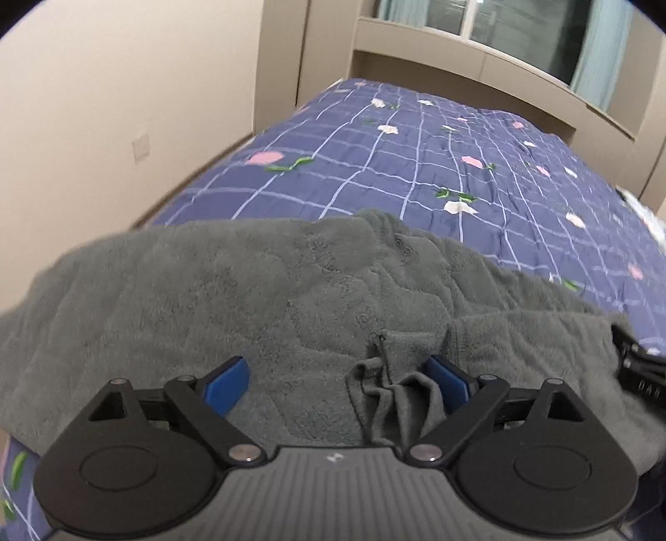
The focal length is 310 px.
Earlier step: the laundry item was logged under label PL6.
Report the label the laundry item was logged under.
The laundry item was logged under label PL6.
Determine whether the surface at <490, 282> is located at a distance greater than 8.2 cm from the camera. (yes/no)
yes
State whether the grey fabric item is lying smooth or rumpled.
Rumpled, with bunched folds
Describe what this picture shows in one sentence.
A two-fingered gripper with blue pads is held in front of a rumpled grey fabric item lying on a bed with a blue, white-lined floral cover, with a window behind.
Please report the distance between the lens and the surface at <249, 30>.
Estimated at 111.9 cm.
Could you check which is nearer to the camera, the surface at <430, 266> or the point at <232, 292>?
The point at <232, 292> is in front.
